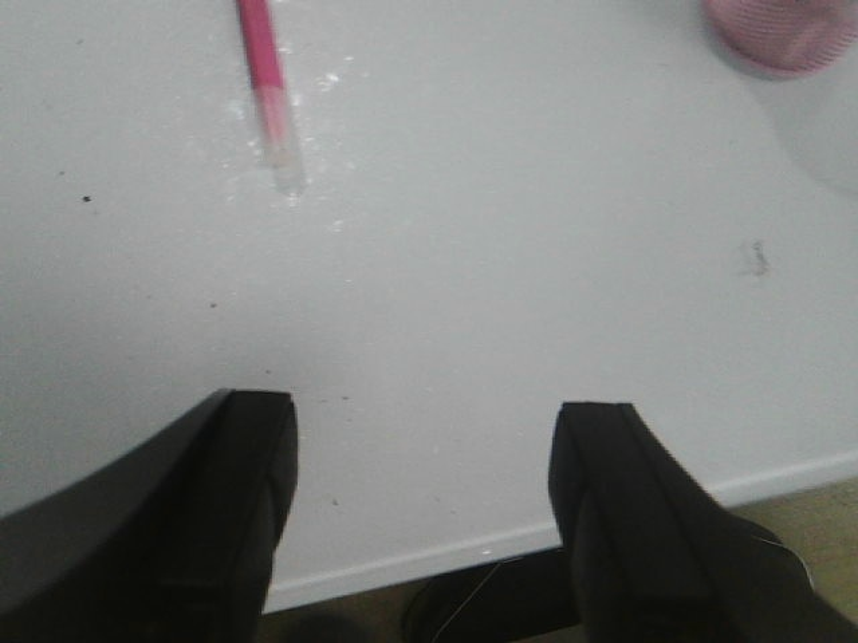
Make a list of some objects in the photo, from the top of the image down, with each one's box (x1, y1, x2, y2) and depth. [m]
pink pen: [237, 0, 303, 190]; 0.319 m
pink mesh cup: [704, 0, 858, 78]; 0.320 m

